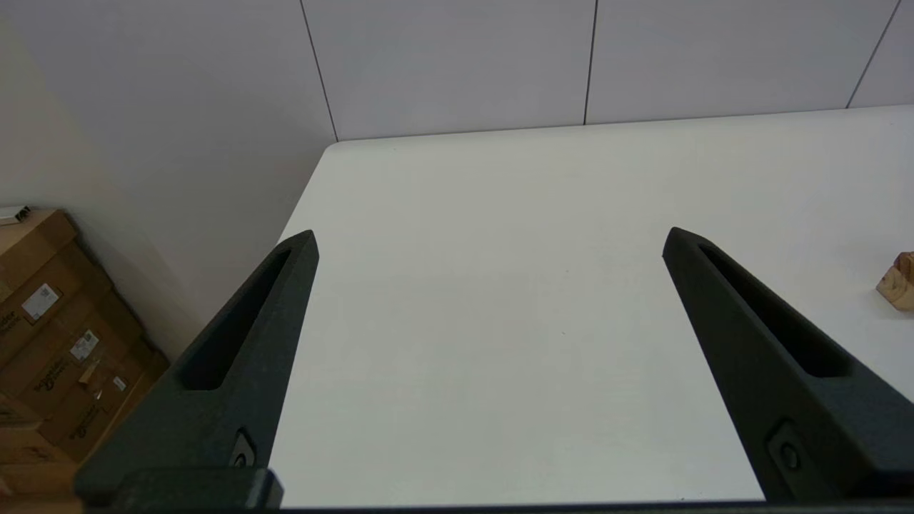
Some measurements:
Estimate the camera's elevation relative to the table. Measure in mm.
320 millimetres
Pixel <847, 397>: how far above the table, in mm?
256 millimetres
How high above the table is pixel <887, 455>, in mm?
257 millimetres
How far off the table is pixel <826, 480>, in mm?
248 millimetres
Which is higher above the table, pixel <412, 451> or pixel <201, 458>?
Pixel <201, 458>
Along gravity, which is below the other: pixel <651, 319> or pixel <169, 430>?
Pixel <651, 319>
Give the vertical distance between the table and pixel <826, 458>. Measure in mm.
251 millimetres
